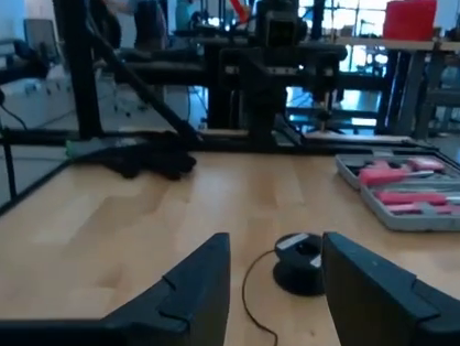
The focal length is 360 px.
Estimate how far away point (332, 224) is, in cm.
48.0
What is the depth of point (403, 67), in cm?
234.7
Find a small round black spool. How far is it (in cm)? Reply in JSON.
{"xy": [297, 247], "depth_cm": 37.3}
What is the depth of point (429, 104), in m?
2.298
